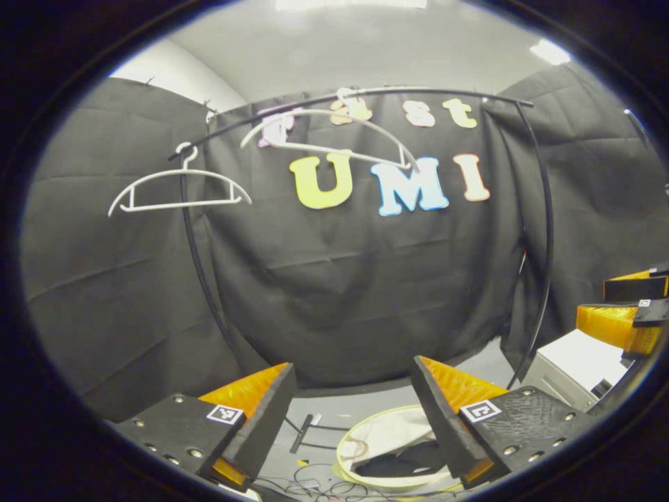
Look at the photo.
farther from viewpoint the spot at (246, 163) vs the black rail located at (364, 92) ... spot at (246, 163)
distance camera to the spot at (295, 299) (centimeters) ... 103
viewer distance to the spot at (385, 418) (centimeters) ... 32
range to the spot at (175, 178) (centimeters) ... 89
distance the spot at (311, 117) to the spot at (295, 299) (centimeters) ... 113
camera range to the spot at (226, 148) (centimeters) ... 109
